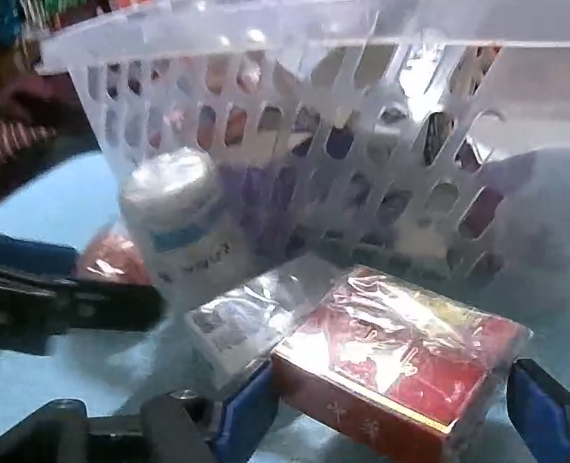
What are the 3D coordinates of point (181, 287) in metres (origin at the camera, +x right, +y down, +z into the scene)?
(-0.042, 0.022, 0.220)

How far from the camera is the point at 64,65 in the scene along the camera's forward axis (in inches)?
9.64

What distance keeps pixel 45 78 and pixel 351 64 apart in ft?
3.564

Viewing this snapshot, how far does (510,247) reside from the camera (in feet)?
0.625

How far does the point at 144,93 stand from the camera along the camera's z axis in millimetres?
232

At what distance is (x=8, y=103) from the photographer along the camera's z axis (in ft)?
3.597

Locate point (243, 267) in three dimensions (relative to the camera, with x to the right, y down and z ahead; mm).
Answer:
(-17, 15, 229)

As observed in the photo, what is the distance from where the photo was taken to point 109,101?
25.0 cm

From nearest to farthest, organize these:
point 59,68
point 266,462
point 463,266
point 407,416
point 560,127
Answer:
point 407,416
point 560,127
point 266,462
point 463,266
point 59,68

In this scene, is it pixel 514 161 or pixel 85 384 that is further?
pixel 85 384

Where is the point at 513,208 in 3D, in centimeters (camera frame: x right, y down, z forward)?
(7.9, -0.8, 18.0)

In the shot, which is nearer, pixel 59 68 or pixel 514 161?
pixel 514 161

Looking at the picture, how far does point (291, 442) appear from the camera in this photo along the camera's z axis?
182 mm

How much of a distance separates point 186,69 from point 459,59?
4.22 inches

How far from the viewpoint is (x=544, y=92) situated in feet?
0.487

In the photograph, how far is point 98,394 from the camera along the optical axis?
21.8 centimetres

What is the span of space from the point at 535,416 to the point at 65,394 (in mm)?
195

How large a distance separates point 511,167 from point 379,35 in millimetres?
62

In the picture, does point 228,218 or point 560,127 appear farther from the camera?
point 228,218

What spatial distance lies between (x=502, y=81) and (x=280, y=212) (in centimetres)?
11.2

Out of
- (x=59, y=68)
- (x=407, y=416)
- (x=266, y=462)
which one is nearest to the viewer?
(x=407, y=416)

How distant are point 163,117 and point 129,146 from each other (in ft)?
0.122

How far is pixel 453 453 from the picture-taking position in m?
0.107
